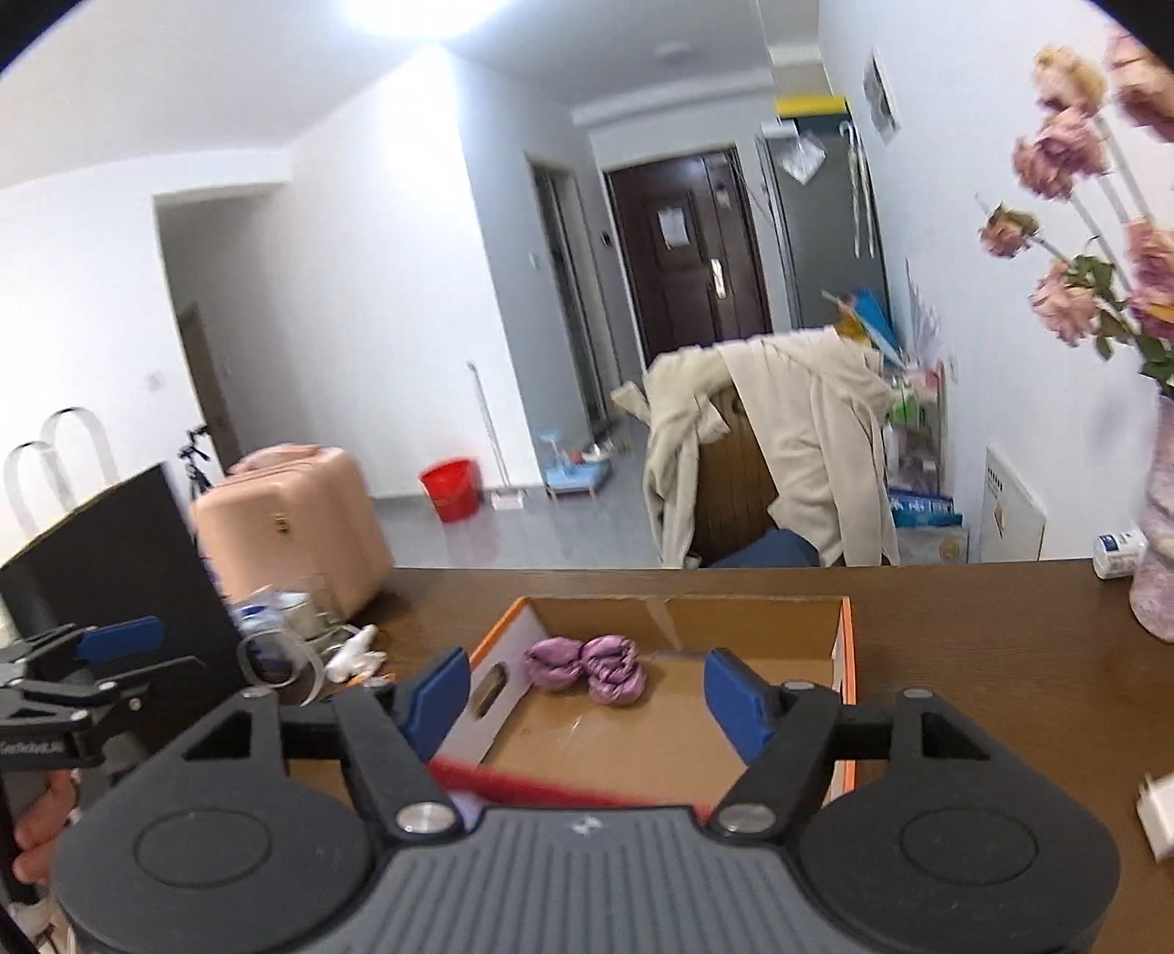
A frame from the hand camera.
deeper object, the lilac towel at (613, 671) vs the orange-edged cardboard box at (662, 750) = lilac towel
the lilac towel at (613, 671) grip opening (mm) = 48
